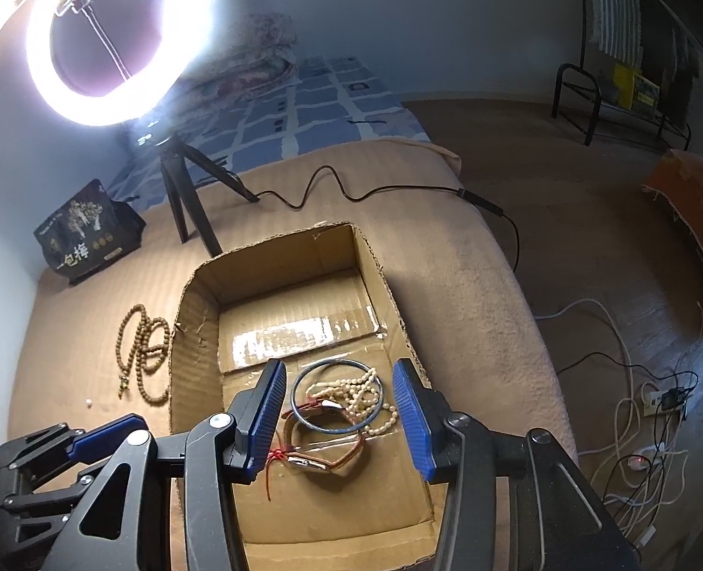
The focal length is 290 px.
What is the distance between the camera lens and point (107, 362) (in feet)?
0.900

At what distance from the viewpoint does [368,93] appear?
662mm

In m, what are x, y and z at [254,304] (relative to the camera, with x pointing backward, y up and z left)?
(-0.279, -0.019, 0.098)

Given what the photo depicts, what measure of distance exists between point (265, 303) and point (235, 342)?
0.049 m

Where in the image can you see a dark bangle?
(338, 395)

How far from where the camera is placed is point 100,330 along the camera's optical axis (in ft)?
1.013

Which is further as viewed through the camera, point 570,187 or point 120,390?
point 570,187

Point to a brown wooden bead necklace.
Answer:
(142, 355)

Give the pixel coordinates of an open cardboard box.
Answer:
(196, 308)

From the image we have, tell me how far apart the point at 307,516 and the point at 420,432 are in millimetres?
164

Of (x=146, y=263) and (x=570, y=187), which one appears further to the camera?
(x=570, y=187)

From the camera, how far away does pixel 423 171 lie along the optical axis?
15.15 inches

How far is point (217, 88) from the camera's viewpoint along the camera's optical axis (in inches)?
29.63

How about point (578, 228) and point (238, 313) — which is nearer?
point (238, 313)

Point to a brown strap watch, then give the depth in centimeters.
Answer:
[320, 462], 16.7 centimeters

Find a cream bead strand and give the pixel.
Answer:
(362,394)

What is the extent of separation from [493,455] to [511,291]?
23.9 cm

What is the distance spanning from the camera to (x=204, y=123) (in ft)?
2.513

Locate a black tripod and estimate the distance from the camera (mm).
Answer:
(191, 205), 289 mm

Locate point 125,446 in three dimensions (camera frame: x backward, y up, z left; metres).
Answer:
(-0.053, -0.046, 0.064)

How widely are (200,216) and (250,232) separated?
3.02 inches

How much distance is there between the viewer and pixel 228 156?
54.6 cm

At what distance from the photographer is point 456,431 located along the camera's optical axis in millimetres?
74
